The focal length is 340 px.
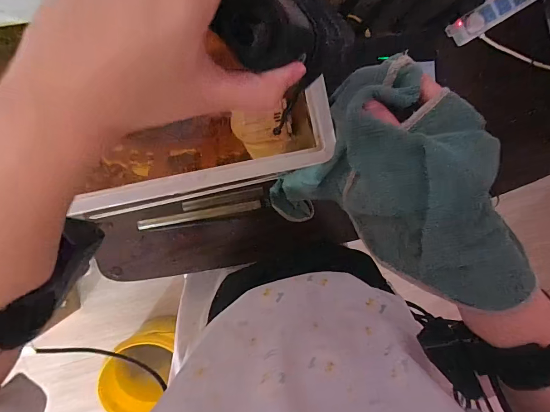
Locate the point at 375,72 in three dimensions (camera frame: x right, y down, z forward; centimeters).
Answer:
(7.3, -9.6, 23.7)

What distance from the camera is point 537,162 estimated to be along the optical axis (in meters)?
0.750

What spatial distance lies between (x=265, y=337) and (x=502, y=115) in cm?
76.9

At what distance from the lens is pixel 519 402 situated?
0.267 m

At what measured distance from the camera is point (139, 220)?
0.634 metres

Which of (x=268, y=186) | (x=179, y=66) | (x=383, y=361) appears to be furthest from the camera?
(x=268, y=186)

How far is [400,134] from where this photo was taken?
0.681ft

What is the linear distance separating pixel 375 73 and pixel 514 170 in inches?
30.55

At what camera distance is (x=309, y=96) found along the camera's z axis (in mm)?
322

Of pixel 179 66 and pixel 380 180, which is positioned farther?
pixel 380 180

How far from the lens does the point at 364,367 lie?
0.283 metres

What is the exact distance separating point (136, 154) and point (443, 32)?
2.031 ft

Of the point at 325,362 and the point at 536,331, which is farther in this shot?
the point at 325,362

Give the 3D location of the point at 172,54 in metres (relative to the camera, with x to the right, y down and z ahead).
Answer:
(-0.044, -0.066, 0.151)

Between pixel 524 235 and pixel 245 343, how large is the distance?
0.893 metres

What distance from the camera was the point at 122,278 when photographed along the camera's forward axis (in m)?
0.670

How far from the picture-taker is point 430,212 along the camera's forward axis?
208 millimetres

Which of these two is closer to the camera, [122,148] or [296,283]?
[296,283]

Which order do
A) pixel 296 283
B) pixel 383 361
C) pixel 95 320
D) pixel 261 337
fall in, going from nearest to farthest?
pixel 383 361
pixel 261 337
pixel 296 283
pixel 95 320

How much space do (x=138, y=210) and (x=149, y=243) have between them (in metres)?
0.066

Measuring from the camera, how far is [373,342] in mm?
308

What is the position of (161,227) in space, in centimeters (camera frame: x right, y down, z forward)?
(-20.7, 3.9, 64.6)

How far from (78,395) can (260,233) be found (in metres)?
0.995
